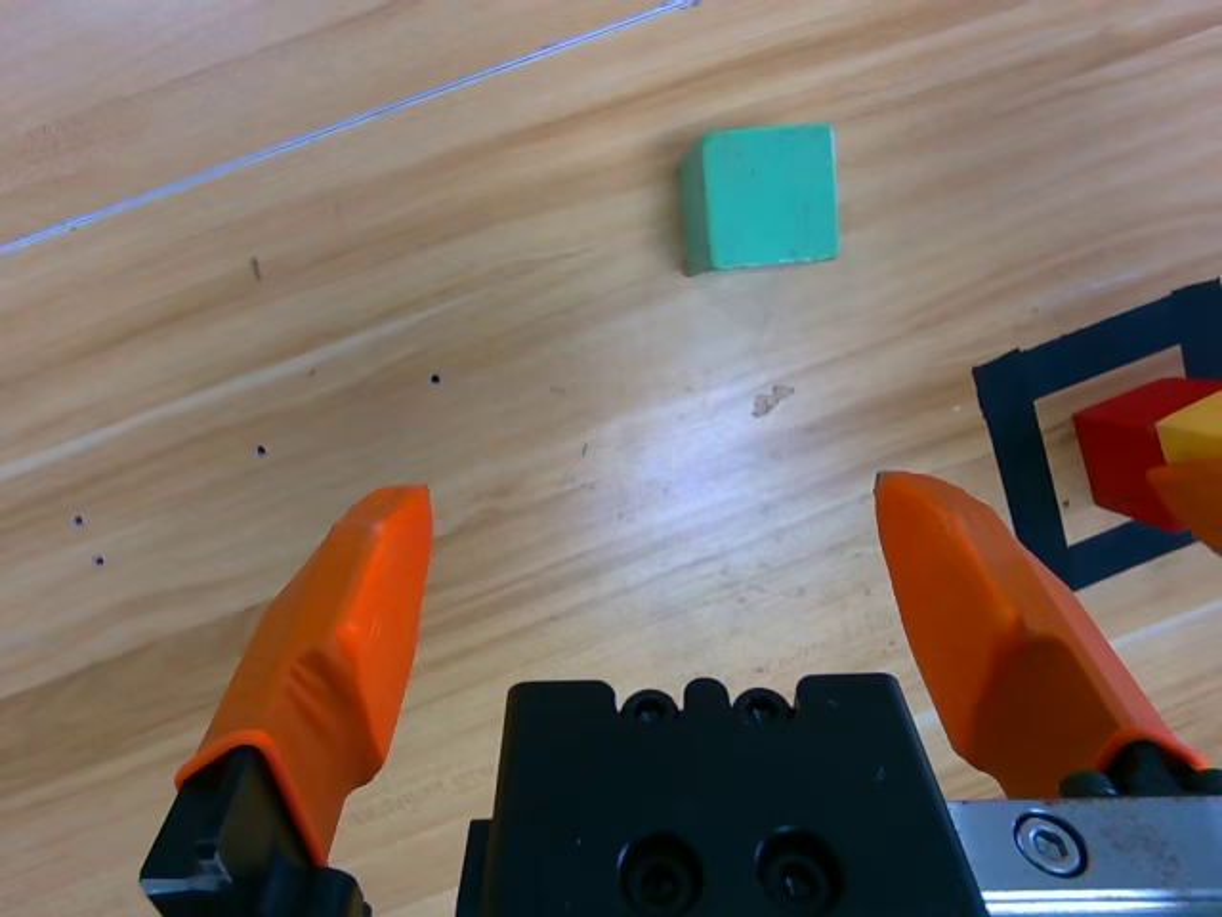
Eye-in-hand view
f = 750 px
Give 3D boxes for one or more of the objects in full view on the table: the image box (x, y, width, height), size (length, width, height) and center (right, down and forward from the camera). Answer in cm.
1. green cube: [680, 124, 158, 151], [4.3, 4.0, 4.1], [4.5, -8.2, 24.6] cm

